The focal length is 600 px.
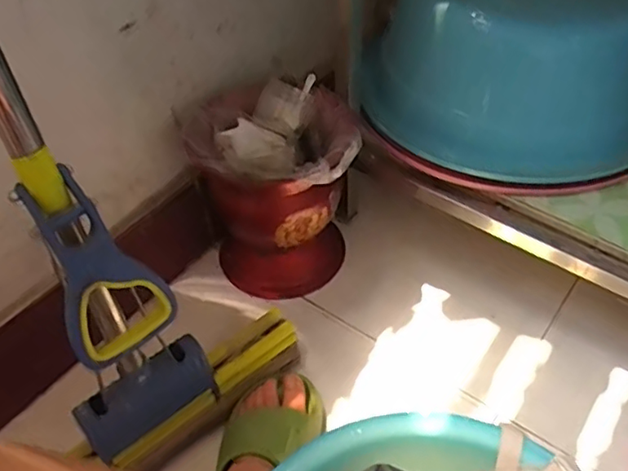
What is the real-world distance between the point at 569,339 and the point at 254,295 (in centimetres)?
44.0

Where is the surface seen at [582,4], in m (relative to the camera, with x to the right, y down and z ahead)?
(0.334, -0.288, 0.744)

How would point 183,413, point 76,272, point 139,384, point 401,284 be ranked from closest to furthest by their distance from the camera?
point 76,272, point 139,384, point 183,413, point 401,284

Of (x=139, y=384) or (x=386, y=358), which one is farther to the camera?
(x=386, y=358)

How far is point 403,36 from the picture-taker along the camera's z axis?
80.4cm

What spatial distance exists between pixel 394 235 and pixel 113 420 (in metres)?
0.499

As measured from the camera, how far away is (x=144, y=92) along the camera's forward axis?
74.6 centimetres

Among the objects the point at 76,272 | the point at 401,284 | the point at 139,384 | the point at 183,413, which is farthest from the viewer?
the point at 401,284

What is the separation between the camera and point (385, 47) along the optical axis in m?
0.847

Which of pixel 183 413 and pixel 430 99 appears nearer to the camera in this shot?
pixel 183 413

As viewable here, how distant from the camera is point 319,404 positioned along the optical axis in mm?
702

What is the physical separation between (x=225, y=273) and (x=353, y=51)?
0.371 meters

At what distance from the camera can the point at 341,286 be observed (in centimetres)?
86.3

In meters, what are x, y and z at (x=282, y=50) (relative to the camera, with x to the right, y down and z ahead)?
(-0.049, -0.286, 0.924)

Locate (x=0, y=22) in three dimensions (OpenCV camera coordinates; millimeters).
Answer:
(-331, -225, 630)

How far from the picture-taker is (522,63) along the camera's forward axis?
0.752 metres

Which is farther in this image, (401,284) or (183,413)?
(401,284)

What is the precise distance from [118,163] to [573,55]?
57.4 centimetres

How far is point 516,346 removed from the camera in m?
0.779

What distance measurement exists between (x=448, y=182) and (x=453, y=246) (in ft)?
0.444

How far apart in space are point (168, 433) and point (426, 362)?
0.329 meters

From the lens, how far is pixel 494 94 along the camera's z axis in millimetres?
780

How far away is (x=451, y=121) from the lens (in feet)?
2.641
